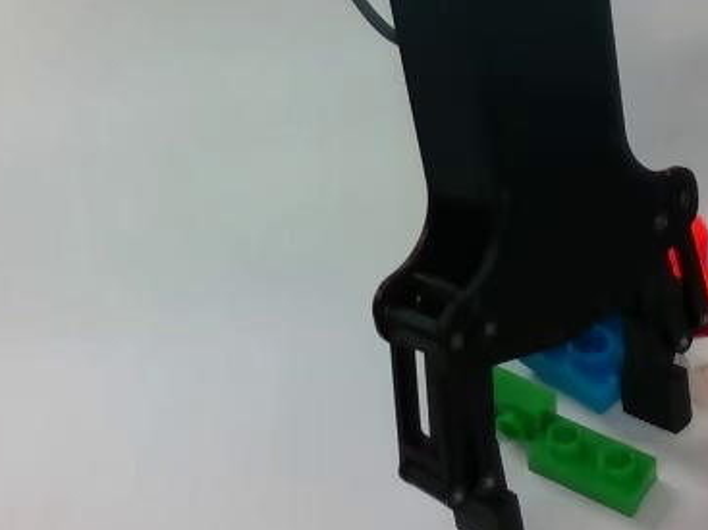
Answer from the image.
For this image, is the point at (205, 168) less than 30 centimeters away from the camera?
no
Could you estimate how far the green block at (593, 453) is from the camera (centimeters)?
33.3 centimeters
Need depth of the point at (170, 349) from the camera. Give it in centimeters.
39.6 centimeters
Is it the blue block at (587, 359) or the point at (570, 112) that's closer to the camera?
the point at (570, 112)
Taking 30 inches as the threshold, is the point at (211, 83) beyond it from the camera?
no
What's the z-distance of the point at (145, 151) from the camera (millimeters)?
474 millimeters
